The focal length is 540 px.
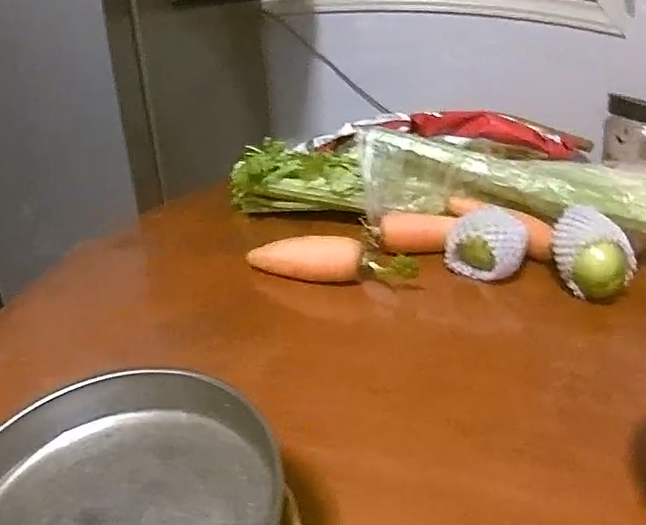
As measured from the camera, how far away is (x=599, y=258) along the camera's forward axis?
1.137ft

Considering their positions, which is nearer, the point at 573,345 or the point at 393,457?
the point at 393,457

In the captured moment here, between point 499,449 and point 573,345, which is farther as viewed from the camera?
point 573,345

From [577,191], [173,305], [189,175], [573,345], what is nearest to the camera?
[573,345]

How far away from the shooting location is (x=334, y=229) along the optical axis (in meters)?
0.49

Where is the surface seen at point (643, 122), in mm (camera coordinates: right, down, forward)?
(329, -164, 482)

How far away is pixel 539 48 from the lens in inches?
48.65

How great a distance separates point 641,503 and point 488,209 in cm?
24.5

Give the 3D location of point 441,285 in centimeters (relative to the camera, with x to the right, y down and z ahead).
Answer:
(8.5, 1.4, 38.9)

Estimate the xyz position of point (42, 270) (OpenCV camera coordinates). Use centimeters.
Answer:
(-58.3, -0.7, 104.1)

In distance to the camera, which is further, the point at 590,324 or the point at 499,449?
the point at 590,324

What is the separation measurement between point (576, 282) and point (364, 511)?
0.821 ft

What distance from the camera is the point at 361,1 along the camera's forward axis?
129.7 centimetres

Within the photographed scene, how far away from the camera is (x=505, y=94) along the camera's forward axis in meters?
1.31

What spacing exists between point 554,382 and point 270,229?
0.976 feet

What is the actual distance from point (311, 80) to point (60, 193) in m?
0.74

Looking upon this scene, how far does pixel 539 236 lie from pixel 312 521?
11.79 inches

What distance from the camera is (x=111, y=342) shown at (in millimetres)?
328

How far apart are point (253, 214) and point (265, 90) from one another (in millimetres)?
984

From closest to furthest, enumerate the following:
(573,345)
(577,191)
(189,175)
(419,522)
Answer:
1. (419,522)
2. (573,345)
3. (577,191)
4. (189,175)

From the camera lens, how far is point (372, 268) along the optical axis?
38.0cm

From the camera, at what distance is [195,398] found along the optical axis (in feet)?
0.64

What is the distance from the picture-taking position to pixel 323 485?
216mm
